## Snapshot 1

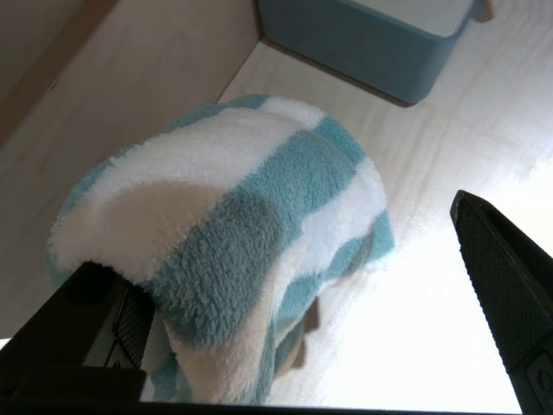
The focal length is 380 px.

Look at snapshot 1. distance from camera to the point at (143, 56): 24 cm
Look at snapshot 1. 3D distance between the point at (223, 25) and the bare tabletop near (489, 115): 24 cm
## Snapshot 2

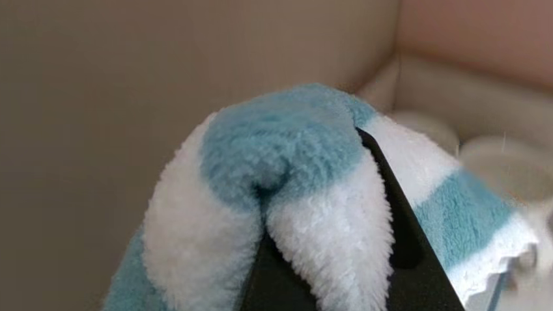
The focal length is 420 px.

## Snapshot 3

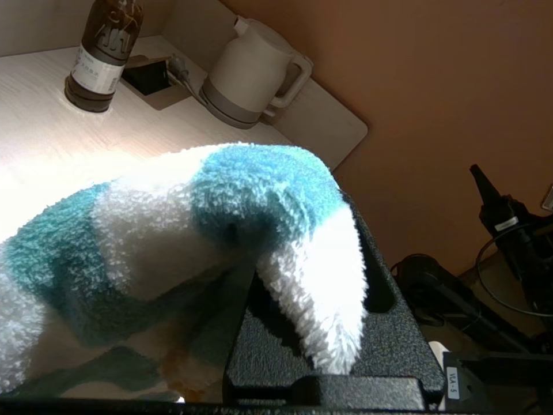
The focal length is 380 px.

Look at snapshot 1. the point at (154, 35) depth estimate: 24 cm
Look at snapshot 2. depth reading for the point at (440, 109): 44 cm
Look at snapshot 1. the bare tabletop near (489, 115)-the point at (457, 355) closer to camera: The point at (457, 355)
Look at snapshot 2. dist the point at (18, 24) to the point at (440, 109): 39 cm
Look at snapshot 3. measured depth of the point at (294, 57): 76 cm
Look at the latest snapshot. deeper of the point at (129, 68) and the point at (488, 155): The point at (488, 155)
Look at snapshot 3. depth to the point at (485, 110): 77 cm
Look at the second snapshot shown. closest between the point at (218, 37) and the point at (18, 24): The point at (18, 24)
